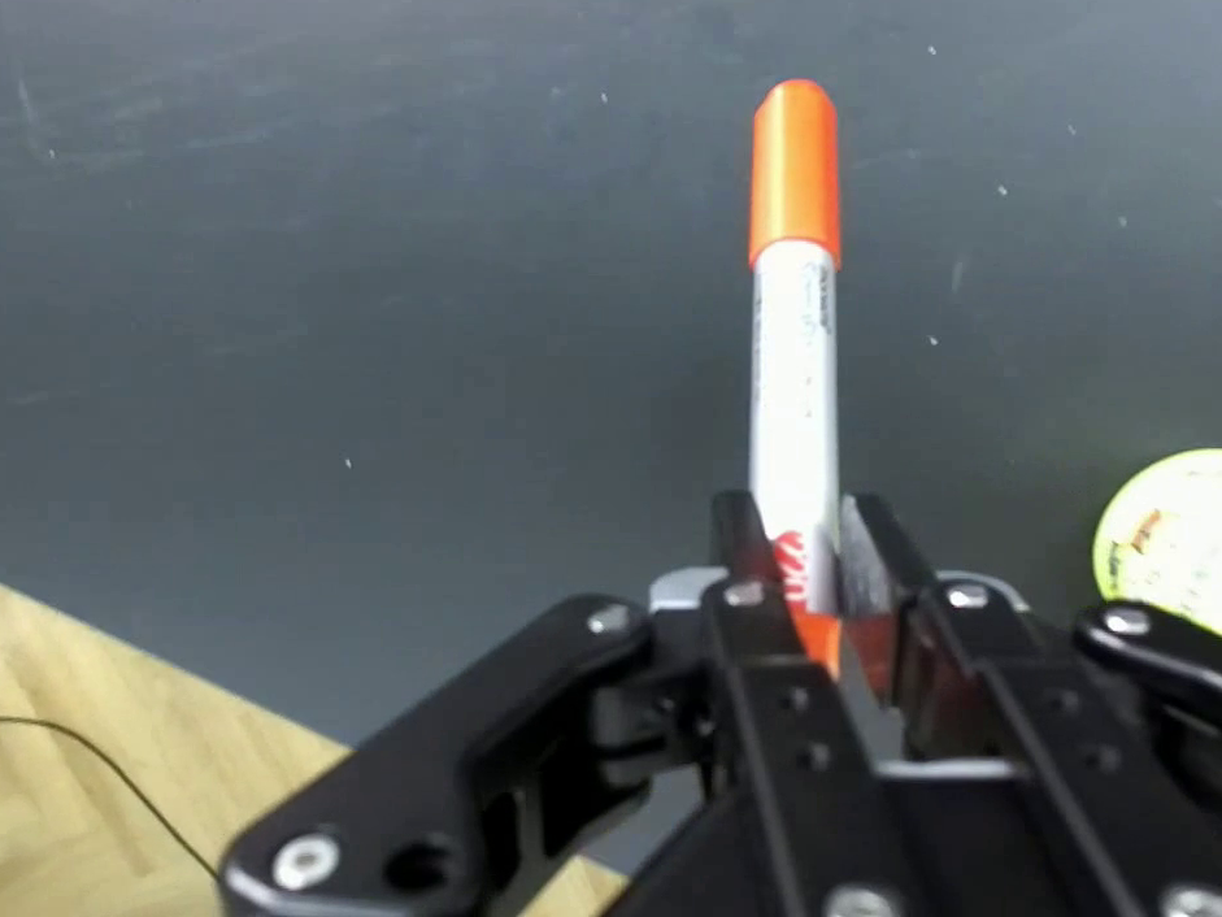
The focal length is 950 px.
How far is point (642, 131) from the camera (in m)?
0.361
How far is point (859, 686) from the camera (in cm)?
41.1
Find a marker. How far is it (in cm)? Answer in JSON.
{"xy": [794, 142], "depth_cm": 20.2}
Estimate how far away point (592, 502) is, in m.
0.401
